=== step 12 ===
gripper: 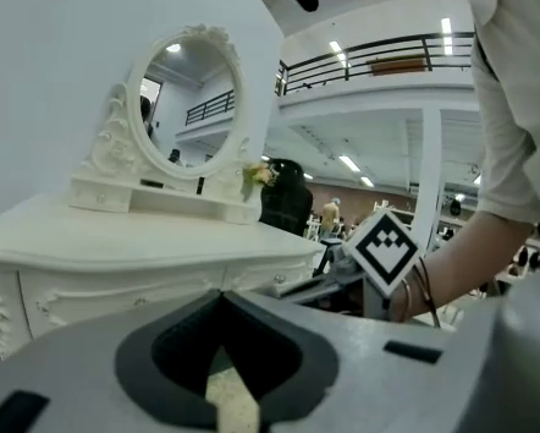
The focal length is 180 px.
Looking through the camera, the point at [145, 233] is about 33.6 centimeters away.
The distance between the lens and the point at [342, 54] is 252.7 centimeters.
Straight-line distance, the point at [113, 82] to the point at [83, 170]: 30.8 centimeters.
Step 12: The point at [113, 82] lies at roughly 35.5 centimeters from the camera.
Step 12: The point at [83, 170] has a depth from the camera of 36.1 centimeters.
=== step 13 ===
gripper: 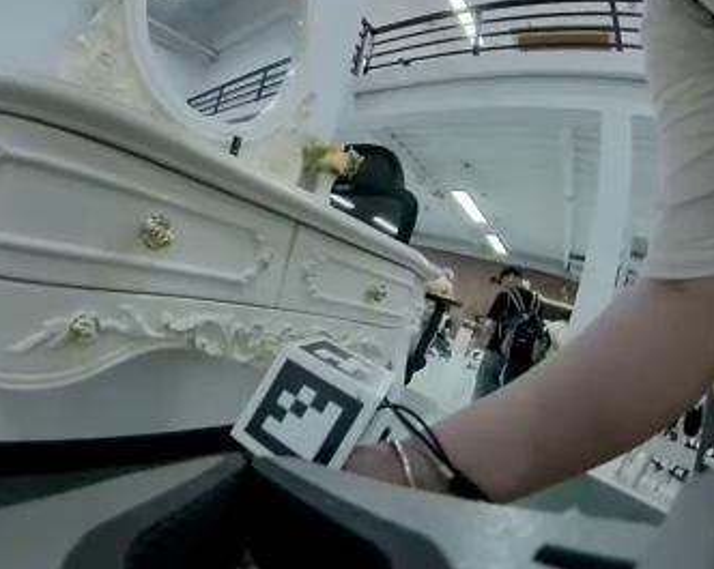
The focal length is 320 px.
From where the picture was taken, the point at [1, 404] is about 38.1 centimeters away.
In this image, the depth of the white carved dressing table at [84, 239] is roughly 18.8 centimeters.
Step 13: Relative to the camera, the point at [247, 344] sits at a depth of 38.6 centimeters.
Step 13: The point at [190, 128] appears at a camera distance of 59.0 centimeters.
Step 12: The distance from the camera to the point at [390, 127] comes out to 290.7 centimeters.
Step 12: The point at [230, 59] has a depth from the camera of 65.2 centimeters.
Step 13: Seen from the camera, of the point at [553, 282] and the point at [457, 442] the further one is the point at [553, 282].
